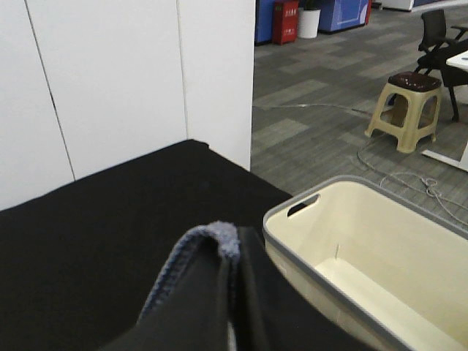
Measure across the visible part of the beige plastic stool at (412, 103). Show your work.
Real size ≈ 52.1 cm
Edges: (397, 143), (424, 74)
Size in the image = sqrt((424 - 397)^2 + (143 - 74)^2) = 74 px
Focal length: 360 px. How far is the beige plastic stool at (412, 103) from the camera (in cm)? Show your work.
Distance = focal length * real size / size in the image = 360 * 52.1 / 74 = 253.5 cm
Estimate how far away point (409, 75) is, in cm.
259.2
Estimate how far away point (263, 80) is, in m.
3.770
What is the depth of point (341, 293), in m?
0.472
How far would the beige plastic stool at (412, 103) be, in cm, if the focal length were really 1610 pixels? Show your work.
Distance = focal length * real size / size in the image = 1610 * 52.1 / 74 = 1133.5 cm
